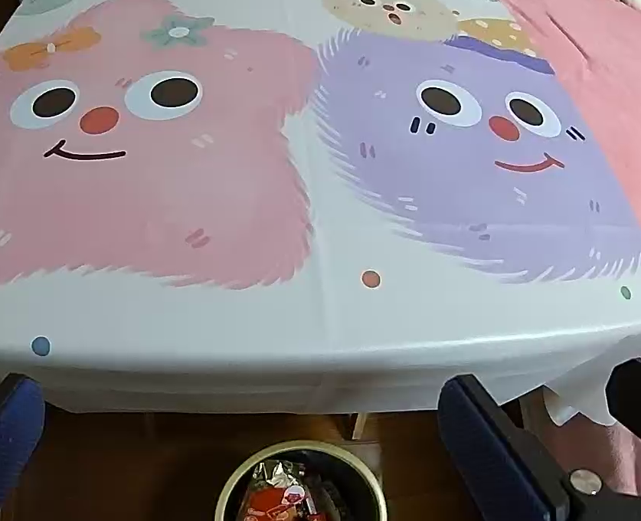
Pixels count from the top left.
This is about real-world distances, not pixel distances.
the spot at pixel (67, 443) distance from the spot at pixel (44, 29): 745 mm
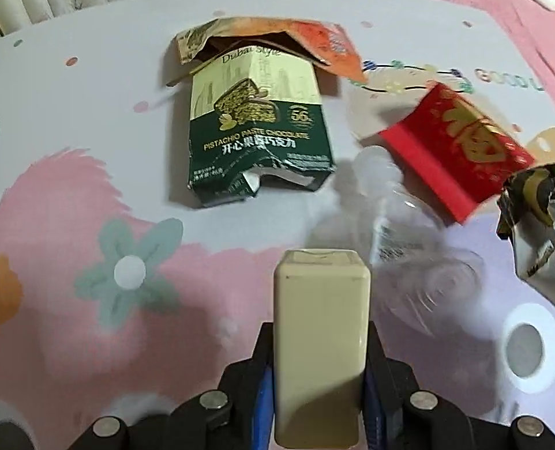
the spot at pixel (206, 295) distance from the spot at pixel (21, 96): 264 mm
